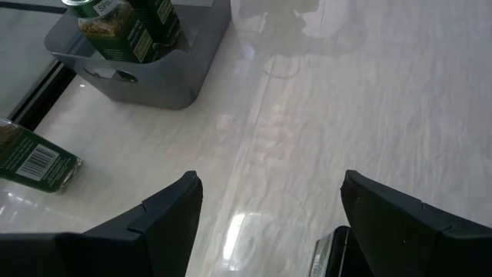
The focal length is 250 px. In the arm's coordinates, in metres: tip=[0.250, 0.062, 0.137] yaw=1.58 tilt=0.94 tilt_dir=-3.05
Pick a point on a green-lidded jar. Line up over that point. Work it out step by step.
Green-lidded jar: pixel (38, 165)
Going straight down, the gripper lands at: (278, 242)
Gap right in the image ≈ -0.206 m
Gap up in the image ≈ 0.059 m
Image right, in the arm's axes = (cos(yaw), sin(yaw)) = (cos(1.58), sin(1.58)) = (-0.009, 1.000)
Image up, in the arm's axes = (-sin(yaw), cos(yaw)) = (-1.000, -0.009)
Move = gap right · image right + gap up · image up = -0.206 · (-0.009, 1.000) + 0.059 · (-1.000, -0.009) = (-0.057, -0.207) m
Target = tip + move = (0.250, 0.062) + (-0.057, -0.207) = (0.193, -0.145) m
Distance to move = √((-0.057)² + (-0.207)²) = 0.215 m
Already lined up (within 0.02 m)? 0.215 ≥ 0.02, so no
